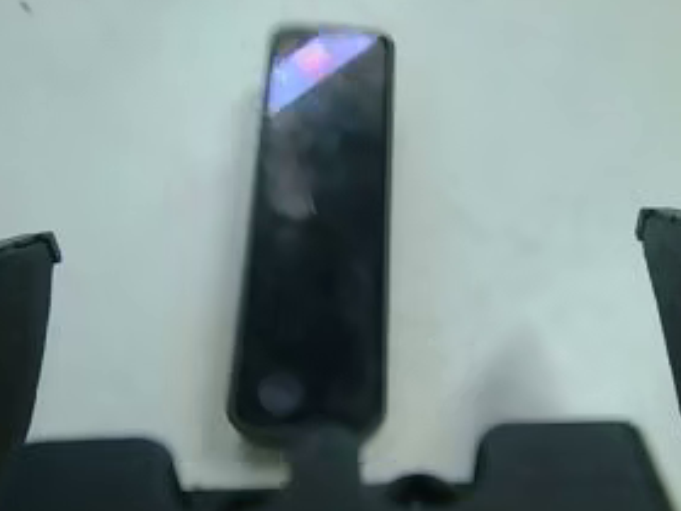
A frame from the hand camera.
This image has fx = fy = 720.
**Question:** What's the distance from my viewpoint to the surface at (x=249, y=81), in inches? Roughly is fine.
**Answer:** 7

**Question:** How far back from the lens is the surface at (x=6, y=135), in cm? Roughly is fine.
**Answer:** 16

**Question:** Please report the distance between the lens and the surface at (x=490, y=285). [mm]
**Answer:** 150

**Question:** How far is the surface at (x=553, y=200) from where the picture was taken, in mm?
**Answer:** 160

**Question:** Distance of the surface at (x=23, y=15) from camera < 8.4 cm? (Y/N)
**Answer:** N

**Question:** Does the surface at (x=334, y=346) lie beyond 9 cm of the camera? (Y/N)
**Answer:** Y

